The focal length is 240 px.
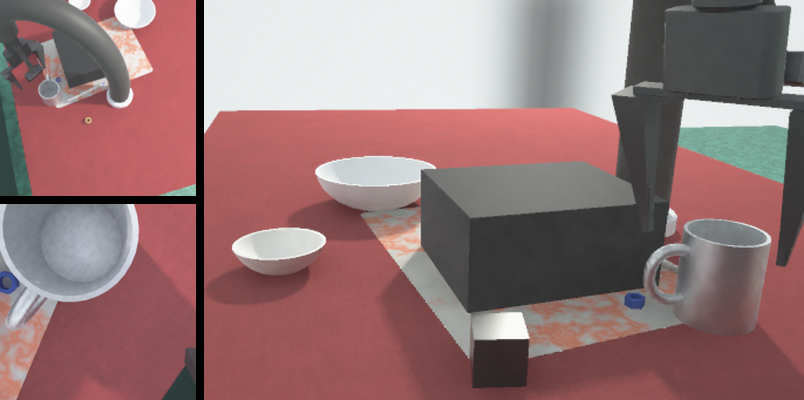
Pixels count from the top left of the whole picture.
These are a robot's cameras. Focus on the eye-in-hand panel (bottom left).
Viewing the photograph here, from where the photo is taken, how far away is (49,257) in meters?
0.19

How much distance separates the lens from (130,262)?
4.72 inches

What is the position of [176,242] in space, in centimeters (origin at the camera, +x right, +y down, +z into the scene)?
(6.4, -4.8, 19.3)

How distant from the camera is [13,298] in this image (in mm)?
203

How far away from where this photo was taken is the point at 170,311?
203 mm

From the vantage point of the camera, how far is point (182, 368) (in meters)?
0.21

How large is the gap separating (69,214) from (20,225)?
55 mm

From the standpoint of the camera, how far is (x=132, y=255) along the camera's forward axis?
119mm

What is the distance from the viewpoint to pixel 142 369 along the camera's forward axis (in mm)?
213

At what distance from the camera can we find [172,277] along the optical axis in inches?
7.80

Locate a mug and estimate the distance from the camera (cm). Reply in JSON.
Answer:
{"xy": [65, 233], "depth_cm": 18.9}

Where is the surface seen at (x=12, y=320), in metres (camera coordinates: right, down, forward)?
(-0.048, 0.010, 0.138)

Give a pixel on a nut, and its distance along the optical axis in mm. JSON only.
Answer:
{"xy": [0, 284], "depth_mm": 197}
